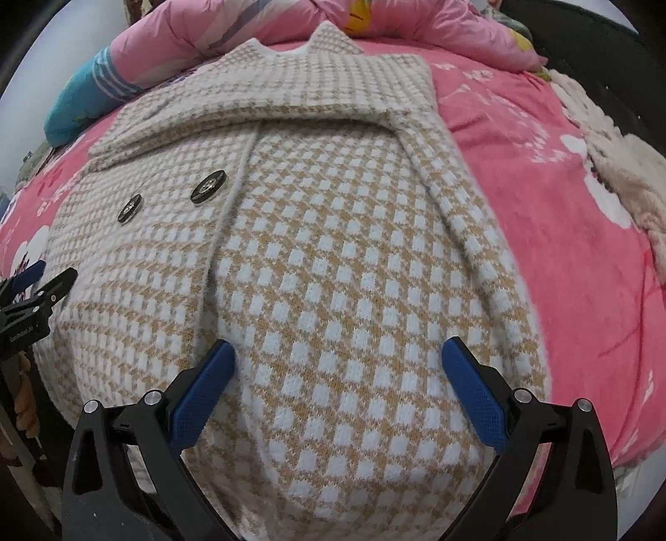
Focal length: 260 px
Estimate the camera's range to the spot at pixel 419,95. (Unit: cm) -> I'd say 17.4 centimetres.
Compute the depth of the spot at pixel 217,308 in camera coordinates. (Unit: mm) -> Looks like 108 millimetres.
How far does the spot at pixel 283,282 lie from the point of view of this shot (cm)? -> About 11.3 centimetres.
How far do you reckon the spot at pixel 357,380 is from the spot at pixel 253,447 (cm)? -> Straight line: 5.3 centimetres.
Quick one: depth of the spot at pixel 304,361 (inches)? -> 3.9 inches.
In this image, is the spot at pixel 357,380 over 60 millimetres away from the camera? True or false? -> true
